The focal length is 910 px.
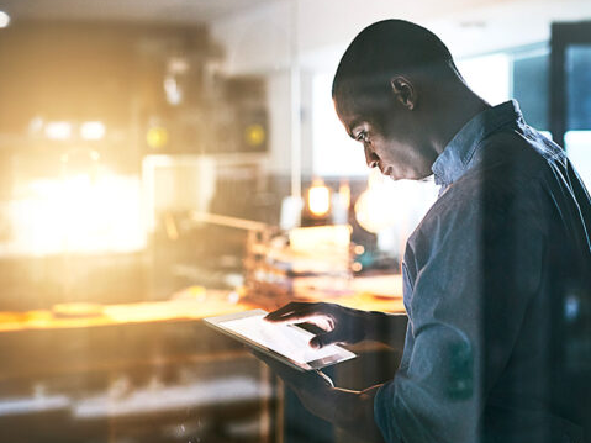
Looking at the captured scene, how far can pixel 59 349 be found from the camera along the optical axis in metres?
2.71

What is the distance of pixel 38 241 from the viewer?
2571 millimetres

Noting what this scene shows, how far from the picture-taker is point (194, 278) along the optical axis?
242cm

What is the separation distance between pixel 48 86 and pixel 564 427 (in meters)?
2.11

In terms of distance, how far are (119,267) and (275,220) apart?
1.77 ft

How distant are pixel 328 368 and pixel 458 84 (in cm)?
49

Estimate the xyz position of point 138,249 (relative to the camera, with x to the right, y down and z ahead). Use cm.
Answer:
(-43, 8, 253)

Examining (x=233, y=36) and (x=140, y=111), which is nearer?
(x=233, y=36)

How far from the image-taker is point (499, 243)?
1.28 m

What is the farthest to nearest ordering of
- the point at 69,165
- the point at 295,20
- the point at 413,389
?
the point at 69,165 → the point at 295,20 → the point at 413,389

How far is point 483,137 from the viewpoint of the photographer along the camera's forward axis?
1.30 meters

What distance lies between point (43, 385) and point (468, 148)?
1.78 m

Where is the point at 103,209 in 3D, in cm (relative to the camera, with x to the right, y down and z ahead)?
(-54, -3, 258)

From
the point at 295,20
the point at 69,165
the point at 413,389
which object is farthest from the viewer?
the point at 69,165

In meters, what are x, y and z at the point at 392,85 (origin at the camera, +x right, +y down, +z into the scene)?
(0.14, -0.20, 1.34)

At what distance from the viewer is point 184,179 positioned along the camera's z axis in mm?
2512

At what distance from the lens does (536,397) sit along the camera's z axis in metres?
1.34

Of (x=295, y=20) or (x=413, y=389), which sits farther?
(x=295, y=20)

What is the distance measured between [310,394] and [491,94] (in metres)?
0.57

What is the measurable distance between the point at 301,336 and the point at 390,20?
580 mm

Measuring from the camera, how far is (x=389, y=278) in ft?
6.84

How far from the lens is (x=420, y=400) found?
125 cm

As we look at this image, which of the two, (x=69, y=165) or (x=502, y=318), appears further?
(x=69, y=165)
